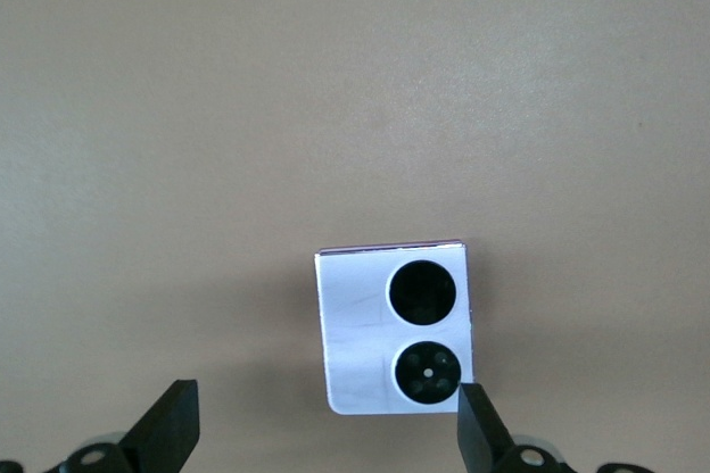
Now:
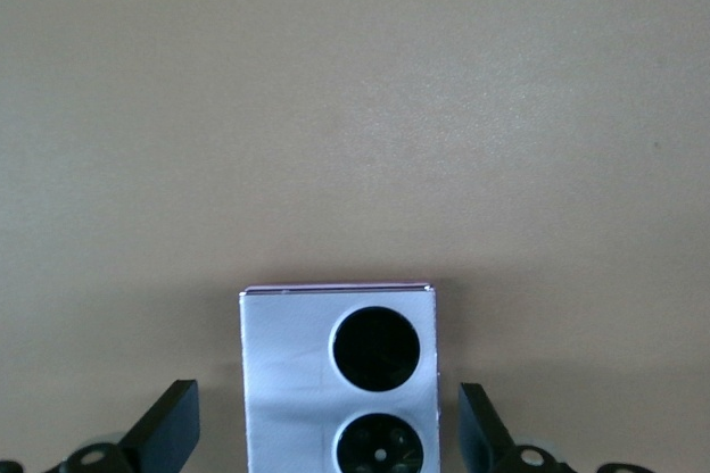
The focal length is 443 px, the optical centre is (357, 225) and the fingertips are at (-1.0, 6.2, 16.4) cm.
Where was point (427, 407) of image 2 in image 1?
[463, 335]
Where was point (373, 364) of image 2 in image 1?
[420, 304]
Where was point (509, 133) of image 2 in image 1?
[520, 121]
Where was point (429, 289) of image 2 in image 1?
[461, 245]
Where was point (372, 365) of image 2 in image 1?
[419, 305]
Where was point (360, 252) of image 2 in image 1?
[405, 220]
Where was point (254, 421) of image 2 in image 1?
[330, 351]
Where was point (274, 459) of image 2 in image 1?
[347, 380]
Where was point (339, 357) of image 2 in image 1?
[394, 300]
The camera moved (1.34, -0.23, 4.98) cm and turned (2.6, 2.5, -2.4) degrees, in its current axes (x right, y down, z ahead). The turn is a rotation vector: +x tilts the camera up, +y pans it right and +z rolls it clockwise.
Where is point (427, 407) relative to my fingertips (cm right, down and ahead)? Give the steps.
In image 1: (463, 335)
Lens distortion: small
Without the rotation = (463, 335) rotated by (-2.6, -2.5, 2.4) degrees = (439, 359)
Shift in y = 359 - 407 = -48 px
Pixels from centre = 359 - 225 = 134 px
Depth = (focal length * move down - pixels from centre * move ahead) / shift = (443 * (-0.23) - 134 * 4.98) / (-48) = (-101.89 - 667.32) / (-48) = -769.21 / (-48) = 16.0 cm
Right of the camera = (x - centre x) * depth / focal length = (427 - 357) * 16.0 / 443 = 2.5 cm
Down from the camera = (y - centre y) * depth / focal length = (407 - 225) * 16.0 / 443 = 6.6 cm
Offset = (right, down, depth) - fingertips = (2.5, 6.6, 16.0) - (-1.0, 6.2, 16.4) = (3.5, 0.4, -0.4) cm
Between the fingers? maybe
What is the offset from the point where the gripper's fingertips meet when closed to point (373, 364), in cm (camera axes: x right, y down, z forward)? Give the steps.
In image 1: (420, 304)
Lens distortion: small
Without the rotation = (420, 304) rotated by (-2.6, -2.5, 2.4) degrees = (397, 327)
Shift in y = 327 - 364 = -37 px
Pixels from centre = 327 - 225 = 102 px
Depth = (focal length * move down - pixels from centre * move ahead) / shift = (443 * (-0.23) - 102 * 4.98) / (-37) = (-101.89 - 507.96) / (-37) = -609.85 / (-37) = 16.5 cm
Right of the camera = (x - centre x) * depth / focal length = (373 - 357) * 16.5 / 443 = 0.6 cm
Down from the camera = (y - centre y) * depth / focal length = (364 - 225) * 16.5 / 443 = 5.2 cm
Offset = (right, down, depth) - fingertips = (0.6, 5.2, 16.5) - (-1.0, 6.2, 16.4) = (1.6, -1.0, 0.1) cm
Between the fingers? yes
